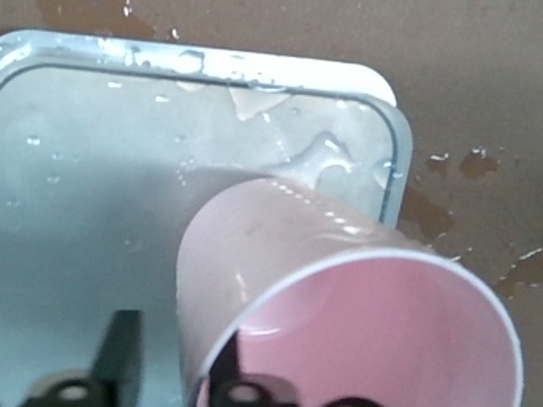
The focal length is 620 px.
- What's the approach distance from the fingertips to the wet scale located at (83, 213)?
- 1.3 inches
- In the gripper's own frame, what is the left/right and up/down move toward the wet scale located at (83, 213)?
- left 1.2 inches, up 1.4 inches
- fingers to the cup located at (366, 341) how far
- 2.6 inches
